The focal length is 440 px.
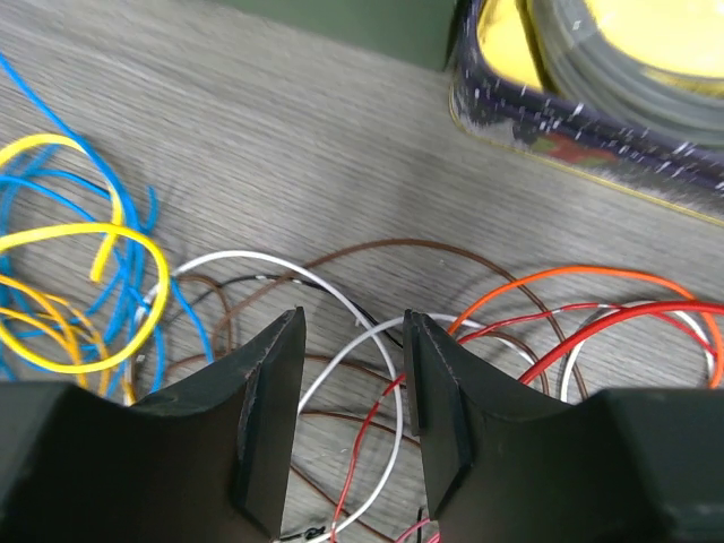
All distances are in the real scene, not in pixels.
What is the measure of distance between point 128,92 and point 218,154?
0.042 m

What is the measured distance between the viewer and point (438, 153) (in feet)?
0.488

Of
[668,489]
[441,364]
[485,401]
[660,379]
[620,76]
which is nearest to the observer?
[668,489]

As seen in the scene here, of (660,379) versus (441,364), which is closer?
(441,364)

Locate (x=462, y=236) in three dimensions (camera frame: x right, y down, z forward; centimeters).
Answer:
(3.3, -1.2, 15.0)

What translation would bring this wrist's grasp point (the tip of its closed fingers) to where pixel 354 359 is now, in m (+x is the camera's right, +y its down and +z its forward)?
(0.000, 0.014, 0.011)

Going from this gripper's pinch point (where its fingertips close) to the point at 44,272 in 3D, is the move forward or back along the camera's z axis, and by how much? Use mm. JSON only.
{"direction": "forward", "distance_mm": 24}

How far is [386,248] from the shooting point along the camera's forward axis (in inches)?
6.07

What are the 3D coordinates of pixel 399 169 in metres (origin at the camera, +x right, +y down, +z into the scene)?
(0.012, -0.035, 0.151)

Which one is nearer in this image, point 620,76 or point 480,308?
point 620,76

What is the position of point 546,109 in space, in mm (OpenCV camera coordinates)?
(40, -36, 97)

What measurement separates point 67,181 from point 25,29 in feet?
0.187

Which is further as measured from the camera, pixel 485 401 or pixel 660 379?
pixel 660 379

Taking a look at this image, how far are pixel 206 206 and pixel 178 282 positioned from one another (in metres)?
0.030

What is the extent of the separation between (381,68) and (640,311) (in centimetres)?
11.4

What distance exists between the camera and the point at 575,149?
116 millimetres

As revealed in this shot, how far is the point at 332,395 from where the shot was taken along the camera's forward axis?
0.163m

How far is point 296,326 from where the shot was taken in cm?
13.0

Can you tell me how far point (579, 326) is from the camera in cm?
14.8

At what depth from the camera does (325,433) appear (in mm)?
165

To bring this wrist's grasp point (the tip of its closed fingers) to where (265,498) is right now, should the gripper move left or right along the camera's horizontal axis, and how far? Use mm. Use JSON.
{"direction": "left", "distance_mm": 18}

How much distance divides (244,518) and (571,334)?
11.7 cm

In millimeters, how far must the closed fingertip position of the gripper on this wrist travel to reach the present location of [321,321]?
16

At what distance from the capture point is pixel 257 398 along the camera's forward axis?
83 millimetres

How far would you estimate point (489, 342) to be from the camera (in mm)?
152

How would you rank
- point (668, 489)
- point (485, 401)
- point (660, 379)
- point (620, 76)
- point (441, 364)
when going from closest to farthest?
point (668, 489)
point (485, 401)
point (441, 364)
point (620, 76)
point (660, 379)

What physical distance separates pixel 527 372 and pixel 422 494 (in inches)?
2.50
